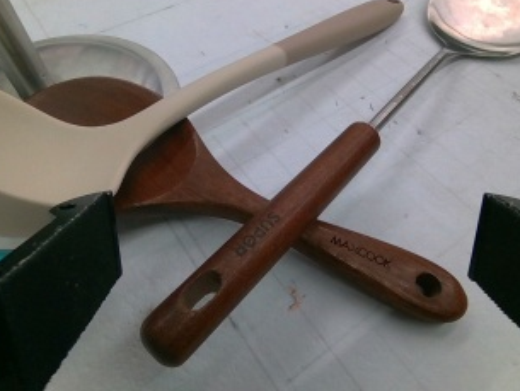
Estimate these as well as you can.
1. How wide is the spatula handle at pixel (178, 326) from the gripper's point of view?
18 millimetres
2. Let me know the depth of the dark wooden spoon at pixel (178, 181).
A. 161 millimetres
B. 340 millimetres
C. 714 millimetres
A
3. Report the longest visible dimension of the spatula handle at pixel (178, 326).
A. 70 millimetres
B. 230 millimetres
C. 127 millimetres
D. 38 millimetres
C
